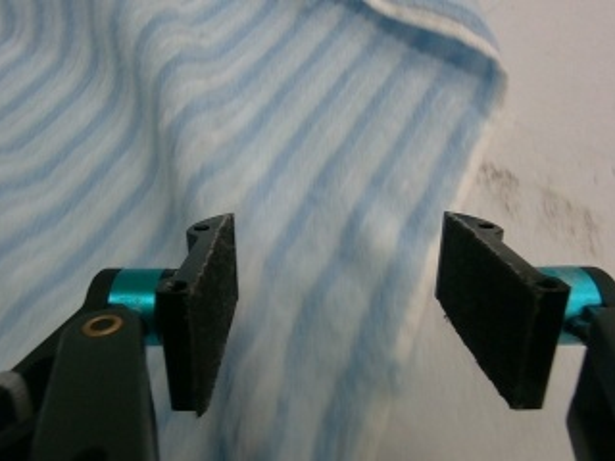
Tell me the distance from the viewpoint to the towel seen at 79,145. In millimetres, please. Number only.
162
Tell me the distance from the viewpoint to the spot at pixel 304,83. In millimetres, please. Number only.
188
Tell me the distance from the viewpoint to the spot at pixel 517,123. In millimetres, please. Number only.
182
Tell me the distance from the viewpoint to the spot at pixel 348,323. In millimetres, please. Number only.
132
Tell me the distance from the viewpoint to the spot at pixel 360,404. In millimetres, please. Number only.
120
